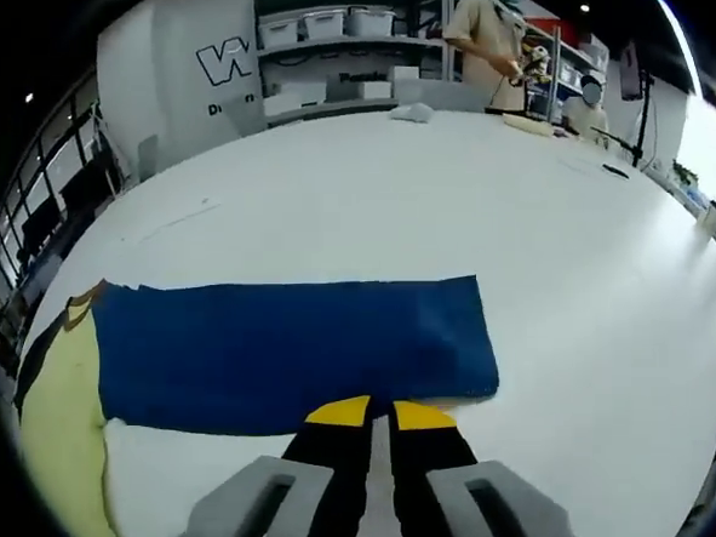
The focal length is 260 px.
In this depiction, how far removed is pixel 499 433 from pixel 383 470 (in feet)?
0.205

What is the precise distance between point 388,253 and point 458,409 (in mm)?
131

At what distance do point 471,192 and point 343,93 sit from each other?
2409 mm

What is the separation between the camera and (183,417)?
11.1cm

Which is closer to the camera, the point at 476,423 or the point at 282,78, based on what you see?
the point at 476,423

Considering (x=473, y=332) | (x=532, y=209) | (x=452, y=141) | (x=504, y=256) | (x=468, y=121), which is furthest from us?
(x=468, y=121)

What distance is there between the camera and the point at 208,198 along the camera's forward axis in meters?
0.363

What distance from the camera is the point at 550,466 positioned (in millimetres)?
73

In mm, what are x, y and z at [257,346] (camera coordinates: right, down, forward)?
(-65, 48, 149)

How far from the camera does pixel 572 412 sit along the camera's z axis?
0.090m

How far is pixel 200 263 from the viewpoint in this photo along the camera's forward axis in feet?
0.752

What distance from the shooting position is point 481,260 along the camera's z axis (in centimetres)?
19.2

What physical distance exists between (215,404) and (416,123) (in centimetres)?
75.2

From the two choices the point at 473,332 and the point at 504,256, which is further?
the point at 504,256

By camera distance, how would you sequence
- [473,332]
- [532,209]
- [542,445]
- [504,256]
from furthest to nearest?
[532,209]
[504,256]
[473,332]
[542,445]

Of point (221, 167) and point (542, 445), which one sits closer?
point (542, 445)

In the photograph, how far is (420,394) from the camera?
118mm

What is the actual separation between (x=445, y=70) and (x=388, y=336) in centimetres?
231.0

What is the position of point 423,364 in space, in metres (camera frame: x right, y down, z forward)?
(0.036, 0.053, 0.130)

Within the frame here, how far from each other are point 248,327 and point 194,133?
2.623m

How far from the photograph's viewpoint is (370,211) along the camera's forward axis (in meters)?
0.261

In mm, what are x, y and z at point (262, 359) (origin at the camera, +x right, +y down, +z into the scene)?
(-59, 54, 142)

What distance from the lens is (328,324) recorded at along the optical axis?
15.7cm
